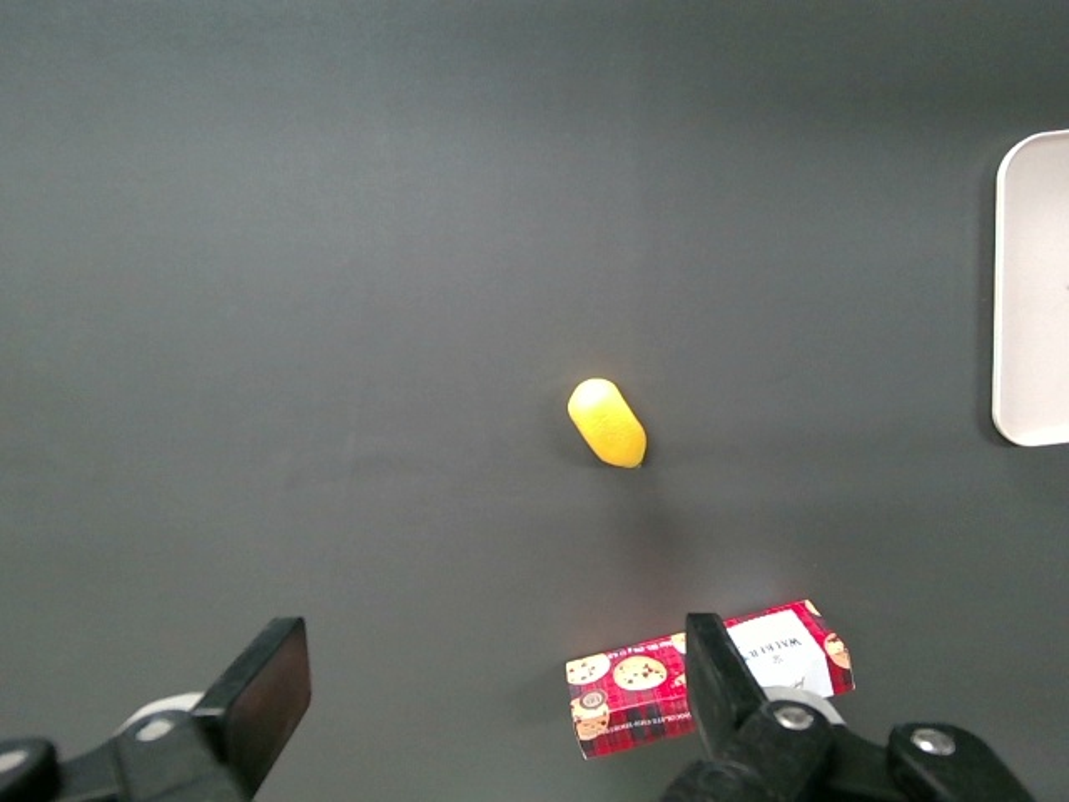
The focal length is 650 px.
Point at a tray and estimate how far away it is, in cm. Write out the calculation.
Location: (1031, 293)
Endpoints: (1029, 137), (1029, 446)
Size in the image = 446 - 137 = 309 px
Real size ≈ 26.7 cm
Distance from the camera = focal length * real size / size in the image = 650 * 26.7 / 309 = 56.2 cm
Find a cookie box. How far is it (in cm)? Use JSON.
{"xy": [648, 689], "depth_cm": 55.1}
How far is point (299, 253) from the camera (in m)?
0.547
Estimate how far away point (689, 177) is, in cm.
54.3
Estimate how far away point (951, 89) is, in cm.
53.8
